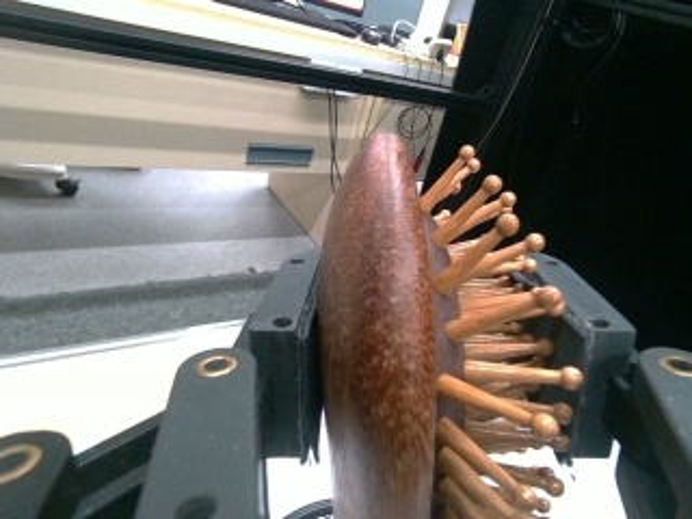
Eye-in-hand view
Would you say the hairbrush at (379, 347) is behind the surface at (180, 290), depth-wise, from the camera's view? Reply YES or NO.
NO
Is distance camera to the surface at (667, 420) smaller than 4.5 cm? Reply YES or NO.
NO
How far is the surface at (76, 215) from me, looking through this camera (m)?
1.573 m
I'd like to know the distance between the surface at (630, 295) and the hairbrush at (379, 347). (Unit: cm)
137.9 cm
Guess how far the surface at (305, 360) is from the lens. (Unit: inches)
3.3 in
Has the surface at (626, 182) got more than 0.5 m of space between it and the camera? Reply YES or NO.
YES
